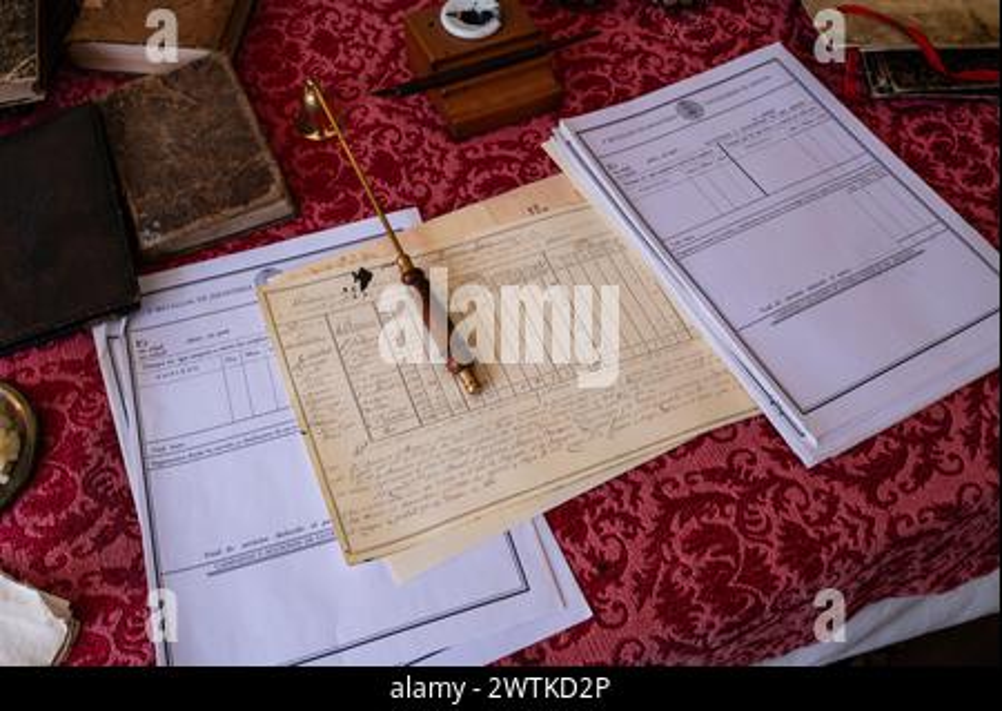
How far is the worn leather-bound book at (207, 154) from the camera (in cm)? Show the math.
Edge pixels: (164, 72), (220, 239)
Physical size ≈ 13.5 cm
Size in the image = √((220 - 164)² + (239 - 72)²) = 176 px
Focal length ≈ 850 px
Depth = focal length · physical size / size in the image = 850 · 13.5 / 176 = 65.2 cm
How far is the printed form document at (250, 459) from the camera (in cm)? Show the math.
Edge pixels: (312, 232), (424, 665)
Physical size ≈ 27.5 cm
Size in the image = √((424 - 312)² + (665 - 232)²) = 447 px
Depth = focal length · physical size / size in the image = 850 · 27.5 / 447 = 52.3 cm
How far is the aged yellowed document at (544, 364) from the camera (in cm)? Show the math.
Edge pixels: (335, 535), (719, 357)
Physical size ≈ 28.0 cm
Size in the image = √((719 - 335)² + (535 - 357)²) = 423 px
Depth = focal length · physical size / size in the image = 850 · 28.0 / 423 = 56.3 cm
